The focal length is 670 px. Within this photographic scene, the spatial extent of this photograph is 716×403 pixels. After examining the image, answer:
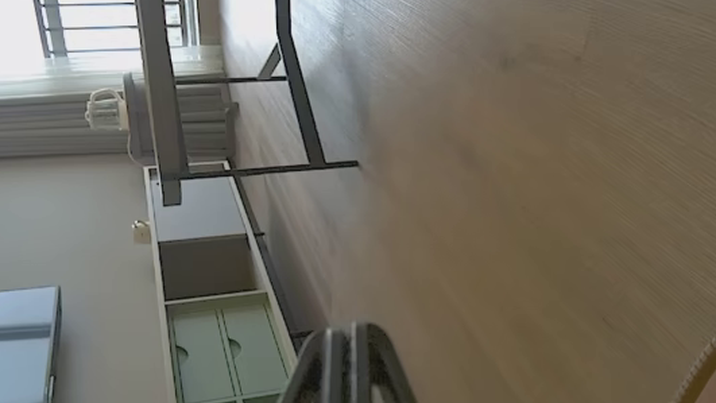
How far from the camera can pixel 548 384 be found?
2.858ft

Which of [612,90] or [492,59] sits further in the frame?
[492,59]

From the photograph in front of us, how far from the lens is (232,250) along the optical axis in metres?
2.318

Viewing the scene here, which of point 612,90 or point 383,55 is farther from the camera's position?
point 383,55

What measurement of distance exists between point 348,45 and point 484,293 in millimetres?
755

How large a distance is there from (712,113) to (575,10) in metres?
0.228

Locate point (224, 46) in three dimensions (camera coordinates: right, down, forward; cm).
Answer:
(-68.8, -79.6, 346.1)

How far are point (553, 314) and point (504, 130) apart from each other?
0.257 m

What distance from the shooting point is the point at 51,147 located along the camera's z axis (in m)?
3.437

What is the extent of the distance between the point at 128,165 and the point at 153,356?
1474mm

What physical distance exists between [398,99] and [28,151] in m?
2.774

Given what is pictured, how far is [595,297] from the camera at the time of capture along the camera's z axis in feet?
2.488

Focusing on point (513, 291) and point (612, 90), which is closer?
point (612, 90)

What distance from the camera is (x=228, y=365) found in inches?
69.99

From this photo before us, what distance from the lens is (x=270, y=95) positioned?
97.41 inches

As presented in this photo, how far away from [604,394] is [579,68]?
0.372 metres

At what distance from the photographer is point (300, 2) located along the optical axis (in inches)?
76.84

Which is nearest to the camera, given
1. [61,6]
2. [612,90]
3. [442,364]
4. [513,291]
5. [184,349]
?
[612,90]

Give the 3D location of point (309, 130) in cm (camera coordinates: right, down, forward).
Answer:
(-11.6, -17.0, 160.8)

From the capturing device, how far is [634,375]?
704mm

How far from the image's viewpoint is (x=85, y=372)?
2153mm

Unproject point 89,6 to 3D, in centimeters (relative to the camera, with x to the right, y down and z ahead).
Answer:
(-138.7, -100.9, 345.2)

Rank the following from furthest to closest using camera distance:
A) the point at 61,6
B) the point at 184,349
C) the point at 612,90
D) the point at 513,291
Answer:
1. the point at 61,6
2. the point at 184,349
3. the point at 513,291
4. the point at 612,90
